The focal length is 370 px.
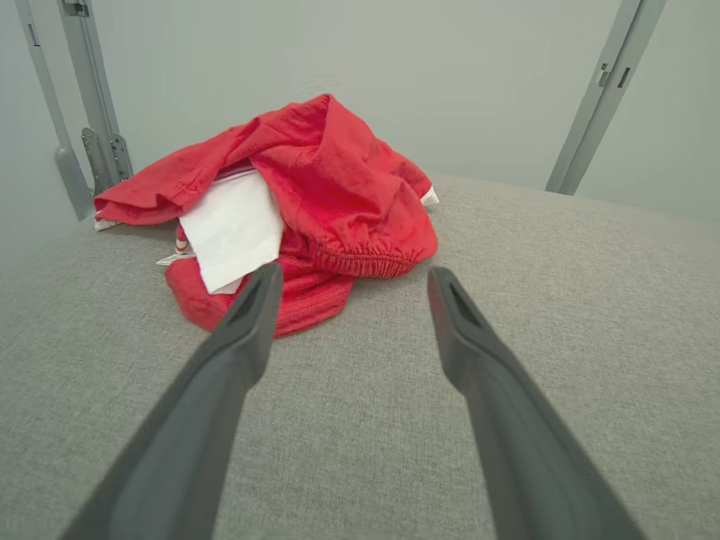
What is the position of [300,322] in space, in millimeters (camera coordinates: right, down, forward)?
(-36, 32, 221)

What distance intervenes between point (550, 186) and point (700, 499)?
0.638 metres

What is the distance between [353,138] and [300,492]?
21.6 cm

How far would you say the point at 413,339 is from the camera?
22.8 cm

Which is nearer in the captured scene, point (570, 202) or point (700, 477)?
point (700, 477)

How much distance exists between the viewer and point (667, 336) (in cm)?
25.2

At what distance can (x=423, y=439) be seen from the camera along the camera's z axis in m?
0.184

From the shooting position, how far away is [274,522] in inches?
6.02

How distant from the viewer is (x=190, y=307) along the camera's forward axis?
0.215m

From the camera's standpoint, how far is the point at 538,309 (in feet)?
0.851

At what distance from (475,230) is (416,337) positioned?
14.7 cm

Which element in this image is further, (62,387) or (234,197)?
(234,197)

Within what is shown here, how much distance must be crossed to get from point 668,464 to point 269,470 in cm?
20.0

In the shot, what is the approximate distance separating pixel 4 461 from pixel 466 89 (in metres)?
0.681

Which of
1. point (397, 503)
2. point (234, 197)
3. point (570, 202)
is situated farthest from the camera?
point (570, 202)

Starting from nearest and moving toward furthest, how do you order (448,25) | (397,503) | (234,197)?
1. (397,503)
2. (234,197)
3. (448,25)

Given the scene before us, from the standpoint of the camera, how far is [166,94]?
1.923ft

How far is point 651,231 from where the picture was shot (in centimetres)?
37.1

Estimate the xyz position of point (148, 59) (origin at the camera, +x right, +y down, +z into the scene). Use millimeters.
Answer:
(-341, -340, 551)

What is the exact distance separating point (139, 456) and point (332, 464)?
13.2cm

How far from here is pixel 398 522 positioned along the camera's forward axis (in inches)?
6.20

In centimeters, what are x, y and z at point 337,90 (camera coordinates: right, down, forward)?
(-3.6, -29.8, 59.1)

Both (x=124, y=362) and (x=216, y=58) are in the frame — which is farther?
(x=216, y=58)
